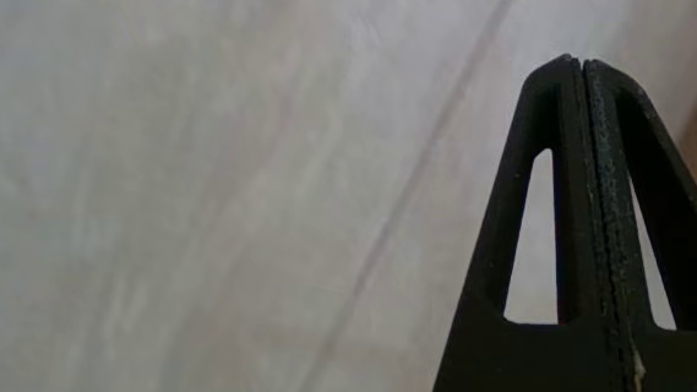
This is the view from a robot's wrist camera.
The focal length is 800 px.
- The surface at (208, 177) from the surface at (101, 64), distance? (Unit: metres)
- Around 0.058 metres.
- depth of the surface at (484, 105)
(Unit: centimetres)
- Around 33.3 centimetres.
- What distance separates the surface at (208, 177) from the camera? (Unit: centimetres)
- Around 33.3 centimetres.
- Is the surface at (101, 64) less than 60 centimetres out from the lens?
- Yep.
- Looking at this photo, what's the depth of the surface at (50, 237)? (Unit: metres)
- Around 0.334 metres.
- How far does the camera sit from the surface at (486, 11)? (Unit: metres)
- Around 0.319 metres.
